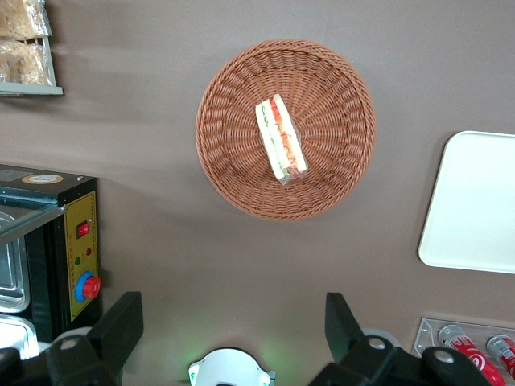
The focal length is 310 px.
Is the round reddish-brown woven wicker basket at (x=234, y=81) leftward or rightward of the gripper? Answer in a sentence. Compared with the jaws, the round reddish-brown woven wicker basket is off to the left.
What's the horizontal offset of the sandwich from the tool tip in this view? Answer in a sentence. The sideways correction needed to align the end effector with the sandwich is 4.6 centimetres right.
Tool tip moves 80 centimetres along its heading. Still short of the round reddish-brown woven wicker basket afterwards? Write 1 for yes and 0 for no. 0
